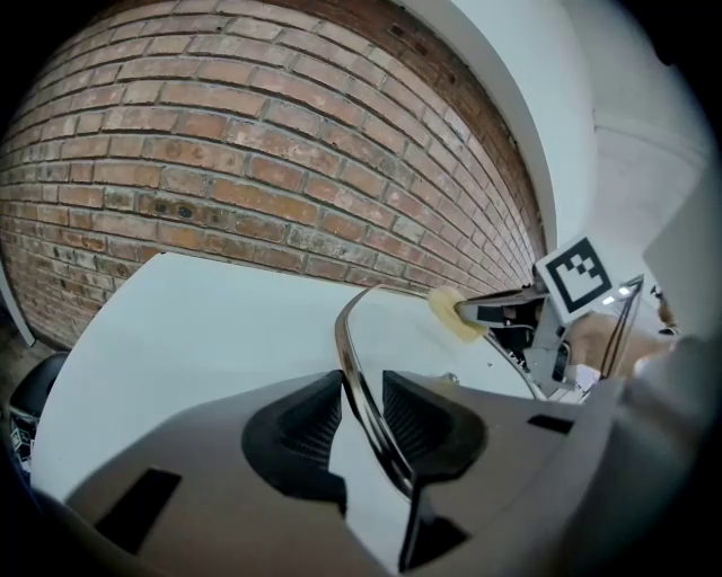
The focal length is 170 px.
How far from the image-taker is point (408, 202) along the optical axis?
16.73 inches

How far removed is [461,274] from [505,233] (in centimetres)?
34.6

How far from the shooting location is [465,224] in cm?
54.8

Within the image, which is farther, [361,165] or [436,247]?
[436,247]

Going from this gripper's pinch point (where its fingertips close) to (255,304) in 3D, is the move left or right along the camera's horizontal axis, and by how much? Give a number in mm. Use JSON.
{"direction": "left", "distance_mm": 146}

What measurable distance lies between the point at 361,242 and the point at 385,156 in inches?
8.77

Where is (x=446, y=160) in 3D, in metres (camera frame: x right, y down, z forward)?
(0.244, -0.366, 0.389)

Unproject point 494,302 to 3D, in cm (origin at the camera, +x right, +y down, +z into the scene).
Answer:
(15.8, 1.6, 17.0)

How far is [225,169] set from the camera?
0.240 m

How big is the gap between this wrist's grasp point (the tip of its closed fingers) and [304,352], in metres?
0.104

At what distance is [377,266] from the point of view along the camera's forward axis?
505mm

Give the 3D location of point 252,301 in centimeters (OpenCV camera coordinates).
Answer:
(-14.5, 1.7, 20.6)

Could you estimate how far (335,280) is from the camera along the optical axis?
0.475 meters

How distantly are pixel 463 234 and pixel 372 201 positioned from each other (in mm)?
399

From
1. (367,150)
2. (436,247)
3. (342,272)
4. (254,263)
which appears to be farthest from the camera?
(436,247)

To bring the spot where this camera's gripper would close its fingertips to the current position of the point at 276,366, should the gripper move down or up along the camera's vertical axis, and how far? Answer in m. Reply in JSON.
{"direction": "down", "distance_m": 0.025}

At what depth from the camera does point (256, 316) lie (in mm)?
191

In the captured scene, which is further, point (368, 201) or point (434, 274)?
point (434, 274)

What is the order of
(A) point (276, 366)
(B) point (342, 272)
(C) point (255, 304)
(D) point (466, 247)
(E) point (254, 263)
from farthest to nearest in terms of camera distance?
(D) point (466, 247)
(B) point (342, 272)
(E) point (254, 263)
(C) point (255, 304)
(A) point (276, 366)

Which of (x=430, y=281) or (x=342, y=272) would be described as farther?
(x=430, y=281)

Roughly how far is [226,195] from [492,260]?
1.077m

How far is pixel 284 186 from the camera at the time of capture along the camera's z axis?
1.003 feet

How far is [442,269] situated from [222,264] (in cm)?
67.8

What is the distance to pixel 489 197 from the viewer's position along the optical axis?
1.703ft

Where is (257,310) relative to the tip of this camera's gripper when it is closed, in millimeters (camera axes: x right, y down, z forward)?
(-139, -25, 89)

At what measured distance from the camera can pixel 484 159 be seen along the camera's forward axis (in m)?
0.421

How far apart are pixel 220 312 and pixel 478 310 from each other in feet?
1.023
